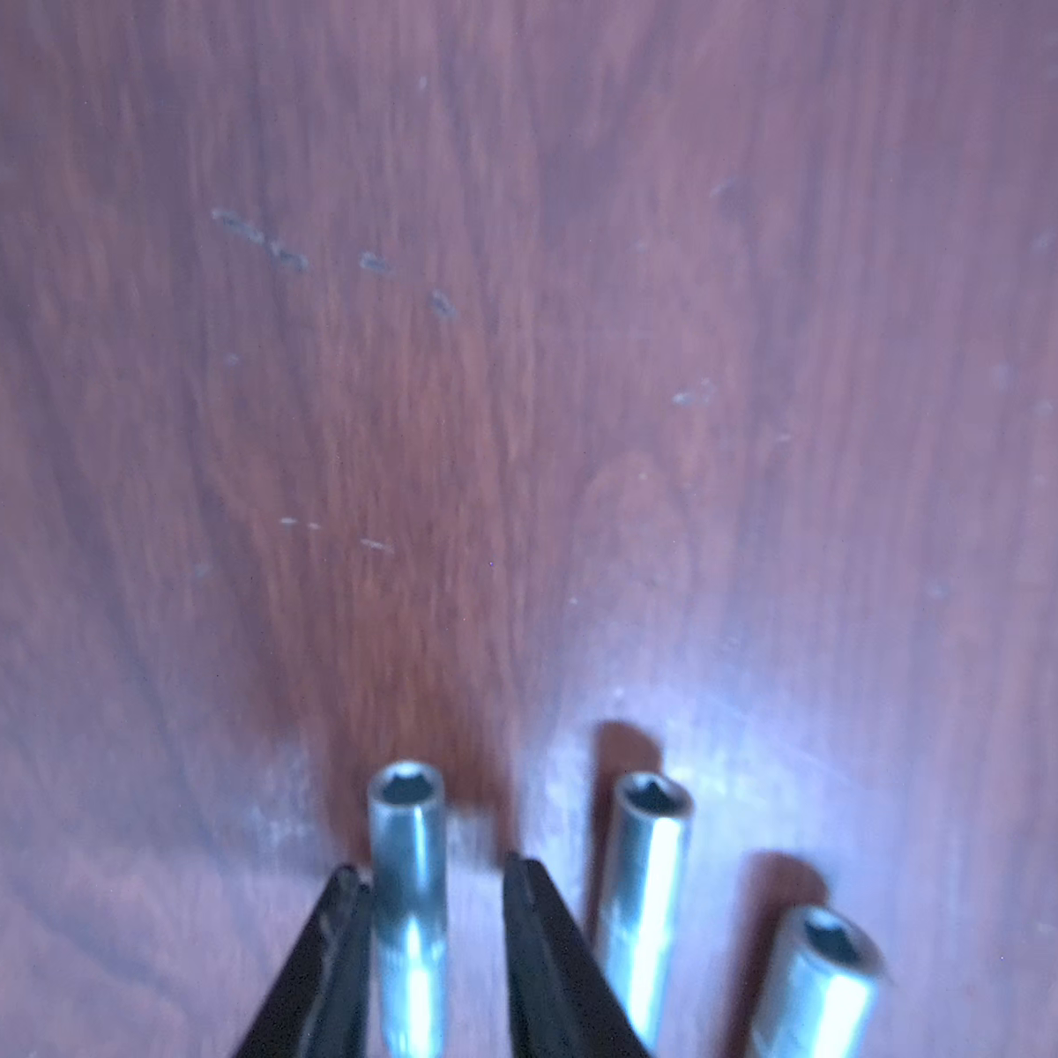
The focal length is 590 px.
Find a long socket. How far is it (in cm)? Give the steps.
Pixel: (652, 802)
Endpoints: (598, 902), (676, 914)
Span in the image = sqrt((676 - 598)**2 + (914 - 902)**2) = 79 px
Actual span ~ 1.2 cm
Depth = focal length * actual span / span in the image = 590 * 1.2 / 79 = 9.0 cm
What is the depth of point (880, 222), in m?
0.080
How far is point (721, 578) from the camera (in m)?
0.091
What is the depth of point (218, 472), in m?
0.085
